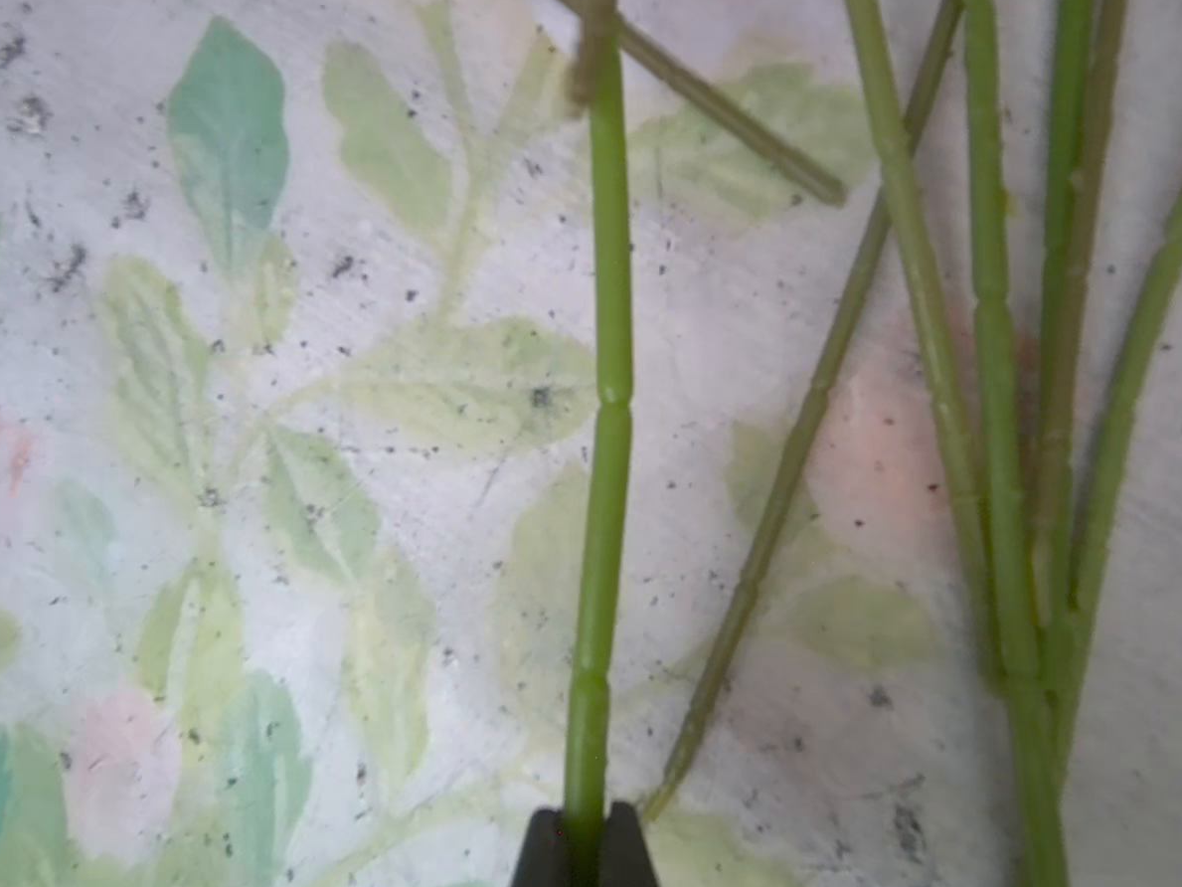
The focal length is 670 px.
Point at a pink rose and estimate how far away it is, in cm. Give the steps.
Position in the image: (121, 777)
Endpoints: (102, 857), (140, 690)
Span in pixels = sqrt((140 - 102)**2 + (857 - 690)**2) = 171 px
True span ~ 3.9 cm
Distance = focal length * true span / span in pixels = 670 * 3.9 / 171 = 15.3 cm
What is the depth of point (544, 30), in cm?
14.0
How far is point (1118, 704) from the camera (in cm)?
12.1
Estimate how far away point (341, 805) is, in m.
0.15
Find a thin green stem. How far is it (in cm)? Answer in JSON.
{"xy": [804, 171], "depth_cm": 13.1}
